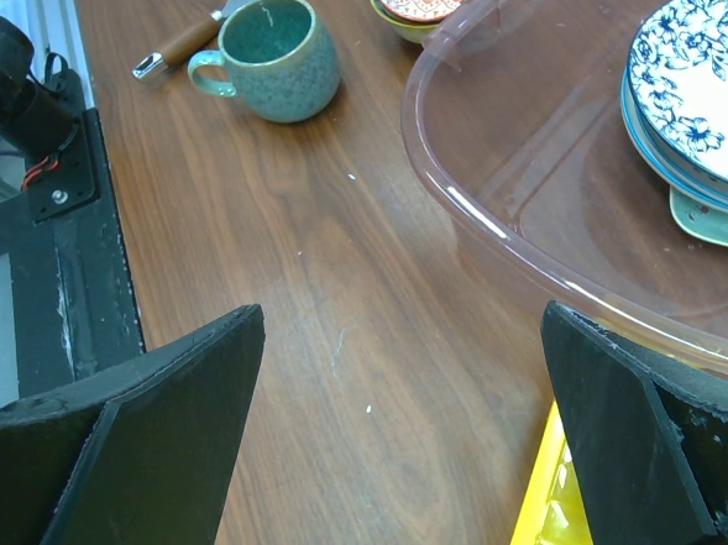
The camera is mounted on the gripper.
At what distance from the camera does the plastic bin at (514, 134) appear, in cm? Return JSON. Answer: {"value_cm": 46.0}
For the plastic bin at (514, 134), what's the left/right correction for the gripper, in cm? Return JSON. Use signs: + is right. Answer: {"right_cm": 10.5}
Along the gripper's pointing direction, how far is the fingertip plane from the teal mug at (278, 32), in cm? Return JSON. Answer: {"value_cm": 39.5}
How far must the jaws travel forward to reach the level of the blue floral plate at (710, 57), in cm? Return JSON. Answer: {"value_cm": 28.3}
